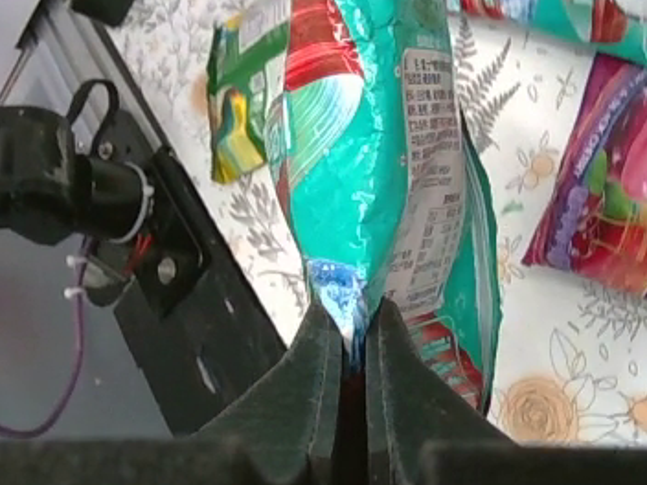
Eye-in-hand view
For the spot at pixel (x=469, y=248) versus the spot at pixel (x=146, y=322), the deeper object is the spot at pixel (x=146, y=322).
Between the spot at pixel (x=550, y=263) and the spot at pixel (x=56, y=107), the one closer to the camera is the spot at pixel (x=550, y=263).
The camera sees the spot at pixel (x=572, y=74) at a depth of 36.5cm.
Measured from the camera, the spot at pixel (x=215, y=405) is 50.6cm away.
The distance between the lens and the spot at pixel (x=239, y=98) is 49.6cm.
